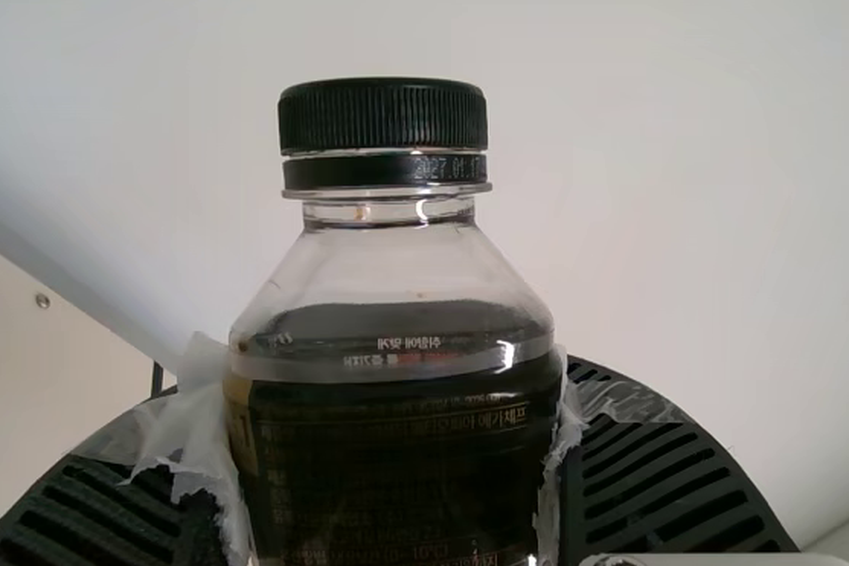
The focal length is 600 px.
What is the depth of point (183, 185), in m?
0.560
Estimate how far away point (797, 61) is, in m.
0.535
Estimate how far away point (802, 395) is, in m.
0.931
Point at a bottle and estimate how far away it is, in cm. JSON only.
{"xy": [392, 385], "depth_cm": 8.6}
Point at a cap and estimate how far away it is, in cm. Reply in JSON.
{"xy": [432, 118], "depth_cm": 9.4}
